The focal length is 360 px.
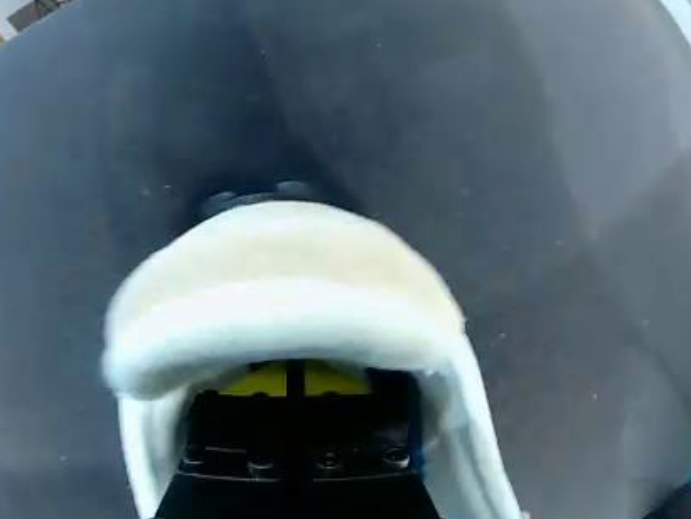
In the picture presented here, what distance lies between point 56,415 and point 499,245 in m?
0.242

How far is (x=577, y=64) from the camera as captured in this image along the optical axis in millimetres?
207

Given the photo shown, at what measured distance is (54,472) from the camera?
11.8 centimetres

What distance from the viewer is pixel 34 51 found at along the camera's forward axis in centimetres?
13.9

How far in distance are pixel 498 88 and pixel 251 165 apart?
0.154 metres

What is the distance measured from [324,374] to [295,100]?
0.130 m

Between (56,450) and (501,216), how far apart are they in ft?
0.869

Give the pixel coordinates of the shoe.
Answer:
[267, 290]

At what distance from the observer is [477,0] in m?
0.198

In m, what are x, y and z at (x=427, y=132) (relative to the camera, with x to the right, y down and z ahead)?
(0.043, -0.064, 0.172)

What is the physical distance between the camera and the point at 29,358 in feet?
0.407

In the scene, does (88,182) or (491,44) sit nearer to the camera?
(88,182)

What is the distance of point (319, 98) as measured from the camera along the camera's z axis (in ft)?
0.541

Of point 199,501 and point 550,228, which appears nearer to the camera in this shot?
point 199,501

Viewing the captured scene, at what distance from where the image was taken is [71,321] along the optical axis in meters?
0.132

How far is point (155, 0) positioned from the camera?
0.517 feet

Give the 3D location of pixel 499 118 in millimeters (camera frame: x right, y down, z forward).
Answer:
(92, -78, 182)
